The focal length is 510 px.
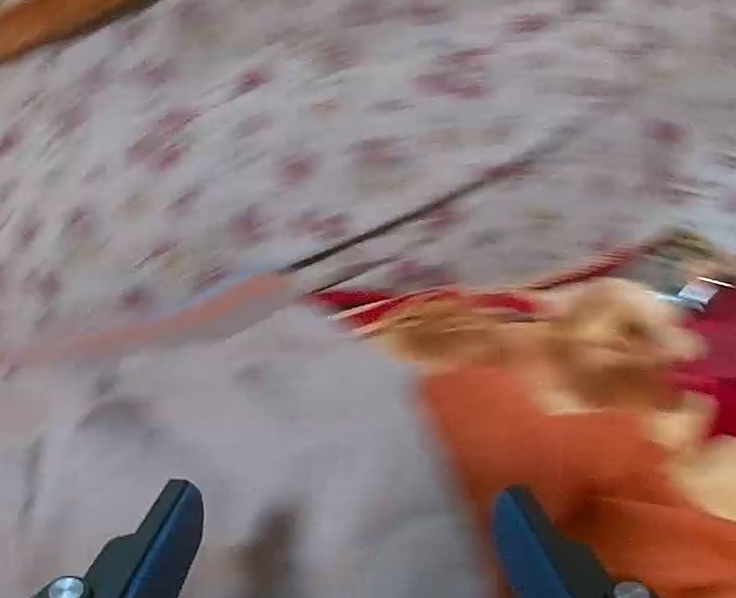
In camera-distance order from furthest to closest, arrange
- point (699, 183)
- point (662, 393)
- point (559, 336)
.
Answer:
point (699, 183) > point (559, 336) > point (662, 393)

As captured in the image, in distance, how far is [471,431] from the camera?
200mm

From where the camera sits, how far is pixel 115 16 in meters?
0.383

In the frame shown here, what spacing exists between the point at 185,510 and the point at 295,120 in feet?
1.156

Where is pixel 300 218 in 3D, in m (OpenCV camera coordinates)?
(-0.051, -0.062, 0.381)

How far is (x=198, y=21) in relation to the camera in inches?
15.46

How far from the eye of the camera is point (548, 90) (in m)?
0.385

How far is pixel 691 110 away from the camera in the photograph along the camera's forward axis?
14.84 inches

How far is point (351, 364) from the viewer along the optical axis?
0.251 m

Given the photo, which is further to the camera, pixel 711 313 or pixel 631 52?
pixel 631 52

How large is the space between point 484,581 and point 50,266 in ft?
1.382

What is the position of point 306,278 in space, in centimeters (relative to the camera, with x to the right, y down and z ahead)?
(-4.7, -1.6, 38.9)

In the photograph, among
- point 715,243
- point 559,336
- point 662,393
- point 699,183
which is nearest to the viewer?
point 662,393

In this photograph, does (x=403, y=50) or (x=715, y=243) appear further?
(x=403, y=50)

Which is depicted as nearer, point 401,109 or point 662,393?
point 662,393

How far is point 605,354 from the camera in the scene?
229mm

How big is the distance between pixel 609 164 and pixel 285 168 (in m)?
0.264

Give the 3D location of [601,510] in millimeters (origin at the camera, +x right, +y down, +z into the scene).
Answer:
(93, 80, 169)

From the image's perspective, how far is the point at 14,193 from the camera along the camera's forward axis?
0.393m

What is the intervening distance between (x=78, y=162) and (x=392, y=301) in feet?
1.014

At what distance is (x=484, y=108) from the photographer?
0.386 meters

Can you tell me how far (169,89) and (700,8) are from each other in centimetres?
53.2

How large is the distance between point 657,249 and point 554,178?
9.9 centimetres
